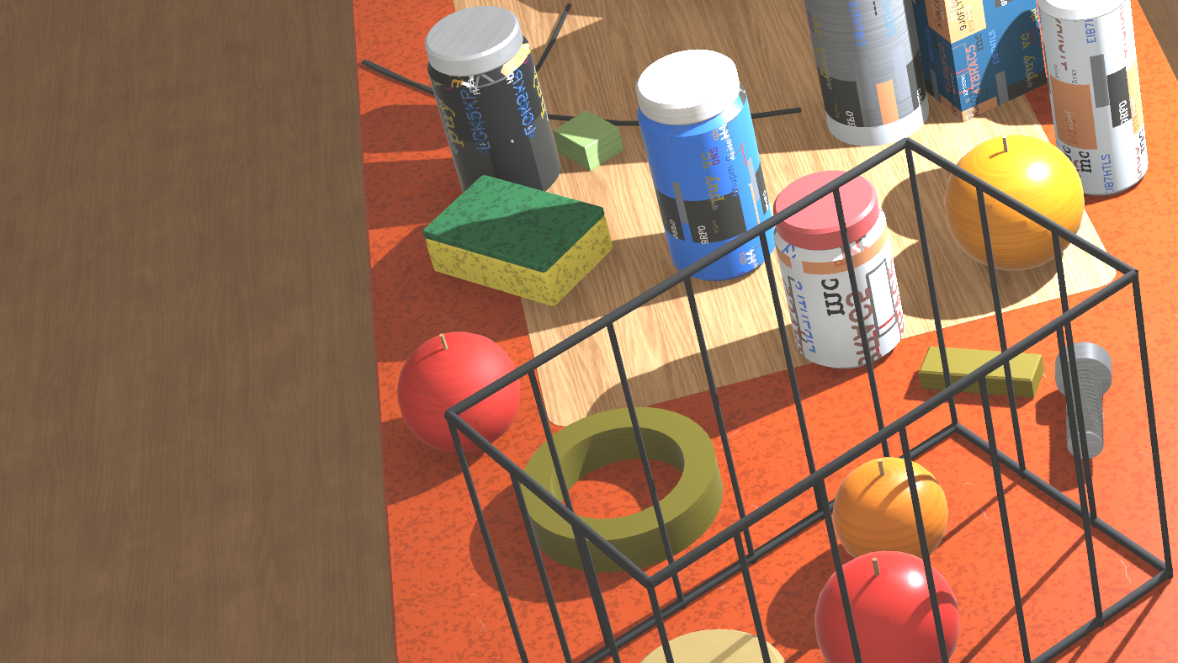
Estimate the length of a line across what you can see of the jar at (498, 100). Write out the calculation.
Real span ~ 6.5 cm
Endpoints: (441, 116), (540, 90)
Apparent span = sqrt((540 - 441)**2 + (116 - 90)**2) = 102 px
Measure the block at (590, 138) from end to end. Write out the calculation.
Real span ~ 3.8 cm
Endpoints: (564, 155), (613, 125)
Apparent span = sqrt((613 - 564)**2 + (155 - 125)**2) = 57 px
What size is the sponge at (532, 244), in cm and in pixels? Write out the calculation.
Real span ~ 10.8 cm
Endpoints: (435, 218), (598, 262)
Apparent span = sqrt((598 - 435)**2 + (262 - 218)**2) = 169 px
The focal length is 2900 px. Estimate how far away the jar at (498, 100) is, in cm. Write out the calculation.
Depth = focal length * real span / apparent span = 2900 * 6.5 / 102 = 184.8 cm
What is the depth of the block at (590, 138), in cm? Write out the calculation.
Depth = focal length * real span / apparent span = 2900 * 3.8 / 57 = 193.3 cm
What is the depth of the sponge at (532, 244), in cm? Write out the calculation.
Depth = focal length * real span / apparent span = 2900 * 10.8 / 169 = 185.3 cm
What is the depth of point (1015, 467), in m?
1.570
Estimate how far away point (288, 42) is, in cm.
372.8
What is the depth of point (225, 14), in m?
3.819
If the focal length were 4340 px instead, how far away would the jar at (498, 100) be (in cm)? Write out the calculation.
Depth = focal length * real span / apparent span = 4340 * 6.5 / 102 = 276.6 cm
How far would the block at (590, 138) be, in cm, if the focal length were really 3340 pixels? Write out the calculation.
Depth = focal length * real span / apparent span = 3340 * 3.8 / 57 = 222.7 cm
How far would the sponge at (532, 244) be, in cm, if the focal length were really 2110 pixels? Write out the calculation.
Depth = focal length * real span / apparent span = 2110 * 10.8 / 169 = 134.8 cm
